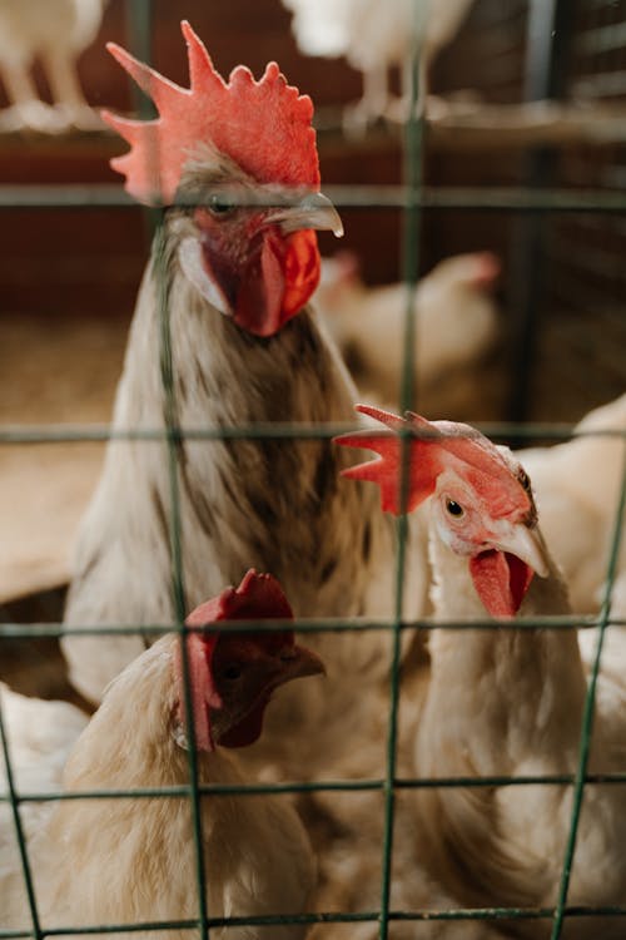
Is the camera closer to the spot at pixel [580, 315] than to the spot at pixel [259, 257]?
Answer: no
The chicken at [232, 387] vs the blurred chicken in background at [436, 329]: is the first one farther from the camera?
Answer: no
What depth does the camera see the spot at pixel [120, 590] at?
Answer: 71.0 centimeters or so.
